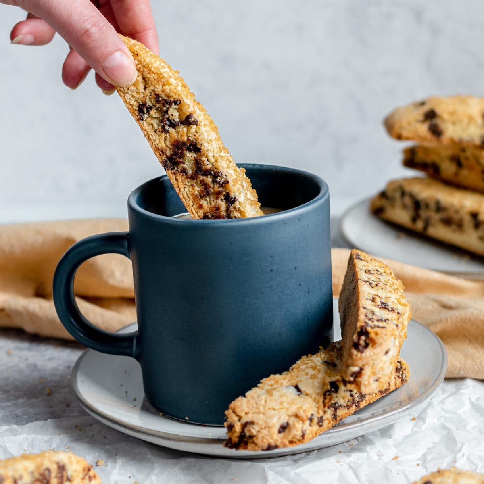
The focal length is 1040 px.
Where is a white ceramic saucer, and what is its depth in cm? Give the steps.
Position in the image: (144, 421)
Endpoints: (83, 407), (434, 389)
Size in pixels = √((434 - 83)² + (407 - 389)²) = 351 px
Physical size ≈ 15.2 cm
Depth = focal length × physical size / size in pixels = 1040 × 15.2 / 351 = 45.0 cm
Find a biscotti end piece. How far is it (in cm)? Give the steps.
Position in the image: (186, 141)
Endpoints: (122, 36), (235, 217)
Size in pixels = √((235 - 122)² + (217 - 36)²) = 213 px
Physical size ≈ 9.1 cm
Depth = focal length × physical size / size in pixels = 1040 × 9.1 / 213 = 44.4 cm
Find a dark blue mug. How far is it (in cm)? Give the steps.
Position in the image: (215, 292)
Endpoints: (97, 350), (328, 234)
Size in pixels = √((328 - 97)² + (350 - 234)²) = 258 px
Physical size ≈ 10.8 cm
Depth = focal length × physical size / size in pixels = 1040 × 10.8 / 258 = 43.5 cm
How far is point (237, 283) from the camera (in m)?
0.42
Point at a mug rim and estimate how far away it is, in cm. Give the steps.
Position in the image: (245, 220)
Endpoints: (130, 208), (328, 190)
Size in pixels = √((328 - 130)² + (208 - 190)²) = 199 px
Physical size ≈ 8.3 cm
Depth = focal length × physical size / size in pixels = 1040 × 8.3 / 199 = 43.4 cm
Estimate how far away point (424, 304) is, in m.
0.57
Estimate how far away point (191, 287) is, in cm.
42.3
